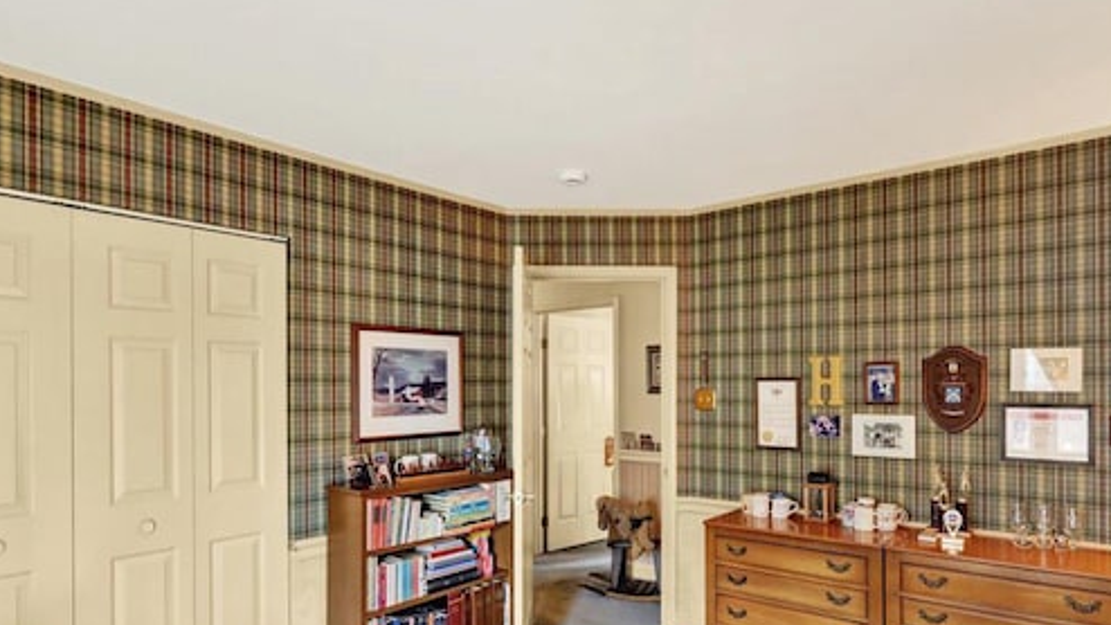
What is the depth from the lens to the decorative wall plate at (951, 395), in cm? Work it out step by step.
Edge pixels: (954, 345), (954, 434)
Real size parallel to the image plane ≈ 40.3 cm
Apparent size = 434 - 345 = 89 px
Focal length ≈ 680 px
Depth = focal length · real size / apparent size = 680 · 40.3 / 89 = 307.9 cm
